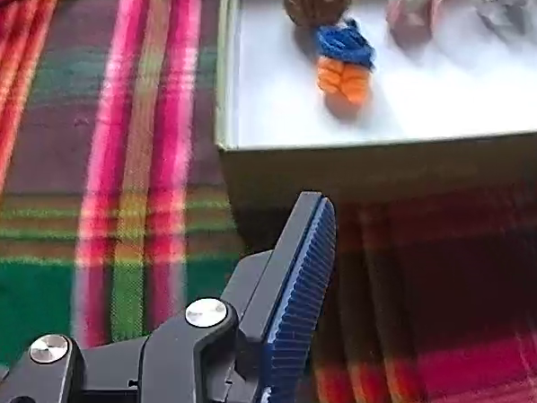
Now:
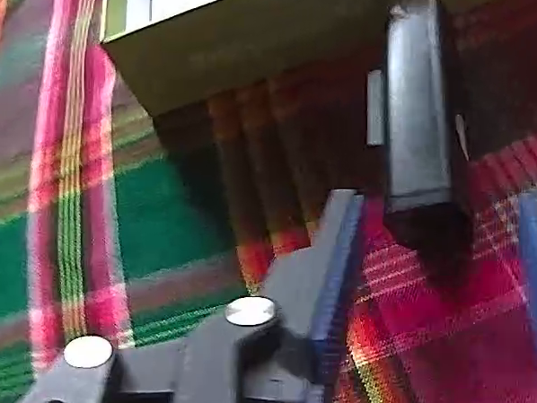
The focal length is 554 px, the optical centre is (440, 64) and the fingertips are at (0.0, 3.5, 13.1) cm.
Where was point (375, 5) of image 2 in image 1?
[476, 172]
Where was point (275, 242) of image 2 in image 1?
[353, 374]
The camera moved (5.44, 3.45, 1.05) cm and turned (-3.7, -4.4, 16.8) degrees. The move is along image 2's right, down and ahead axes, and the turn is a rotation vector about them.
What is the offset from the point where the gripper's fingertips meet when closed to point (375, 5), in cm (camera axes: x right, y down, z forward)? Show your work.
Same point in image 1: (476, 172)
Lens distortion: small
Corrected for the turn = (476, 172) rotated by (3.7, 4.4, -16.8) degrees = (542, 115)
Shift in x = 542 − 375 = 167 px
Pixels from centre = 542 − 440 = 102 px
Depth = (focal length × move right − pixels from centre × move ahead) ÷ shift = (554 × 5.44 − 102 × 1.05) ÷ 167 = (3013.76 − 107.1) ÷ 167 = 2906.66 ÷ 167 = 17.4 cm
Right of the camera = (x − centre x) × depth ÷ focal length = (375 − 440) × 17.4 ÷ 554 = -2.0 cm
Down from the camera = (y − centre y) × depth ÷ focal length = (5 − 64) × 17.4 ÷ 554 = -1.9 cm
From the fingertips = (right, down, depth) − fingertips = (-2.0, -1.9, 17.4) − (0.0, 3.5, 13.1) = (-2.0, -5.4, 4.3) cm
Between the fingers? no
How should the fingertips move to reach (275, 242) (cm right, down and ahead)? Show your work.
Same point in image 1: (353, 374)
Lens distortion: noticeable, but triangulation still works here
Corrected for the turn = (353, 374) rotated by (3.7, 4.4, -16.8) degrees = (482, 333)
Shift in x = 482 − 275 = 207 px
Pixels from centre = 482 − 440 = 42 px
Depth = (focal length × move right − pixels from centre × move ahead) ÷ shift = (554 × 5.44 − 42 × 1.05) ÷ 207 = (3013.76 − 44.1) ÷ 207 = 2969.66 ÷ 207 = 14.3 cm
Right of the camera ≈ -4.6 cm
Down from the camera ≈ 4.9 cm
From the fingertips = (right, down, depth) − fingertips = (-4.6, 4.9, 14.3) − (0.0, 3.5, 13.1) = (-4.6, 1.4, 1.2) cm
Between the fingers? maybe
